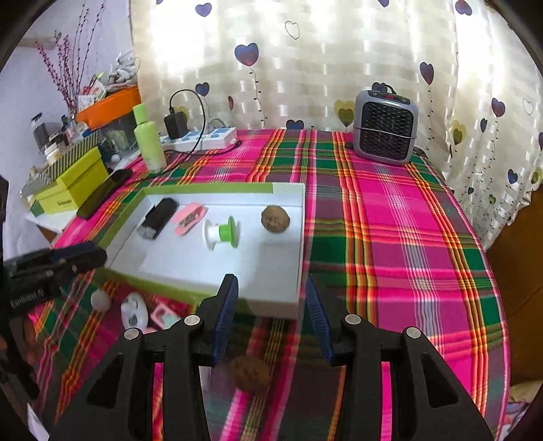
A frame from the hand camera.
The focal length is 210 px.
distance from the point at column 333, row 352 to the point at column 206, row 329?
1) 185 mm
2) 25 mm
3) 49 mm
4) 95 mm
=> 3)
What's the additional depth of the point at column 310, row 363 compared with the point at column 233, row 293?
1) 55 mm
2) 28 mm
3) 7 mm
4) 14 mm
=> 2)
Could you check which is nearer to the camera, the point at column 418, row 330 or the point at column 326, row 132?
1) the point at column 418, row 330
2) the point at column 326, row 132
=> 1)
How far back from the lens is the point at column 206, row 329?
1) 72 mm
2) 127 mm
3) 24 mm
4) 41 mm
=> 1)
